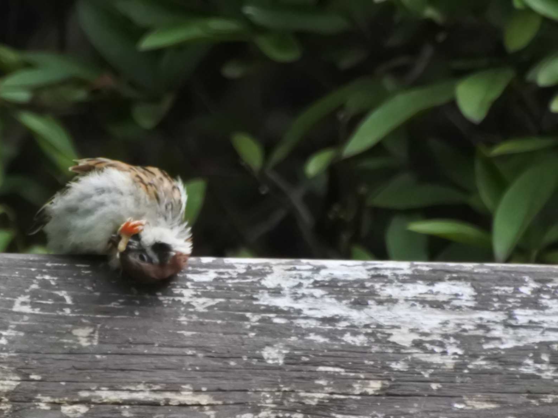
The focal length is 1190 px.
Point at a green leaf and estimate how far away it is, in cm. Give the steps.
Position in the image: (396, 115)
Edges: (342, 152), (454, 82)
Size in the image = √((454 − 342)² + (152 − 82)²) = 132 px
Physical size ≈ 6.0 cm
Depth = focal length × physical size ÷ size in the image = 1190 × 6.0 ÷ 132 = 54.1 cm
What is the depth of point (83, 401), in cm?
39.7
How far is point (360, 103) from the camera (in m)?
0.578
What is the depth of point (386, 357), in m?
0.404
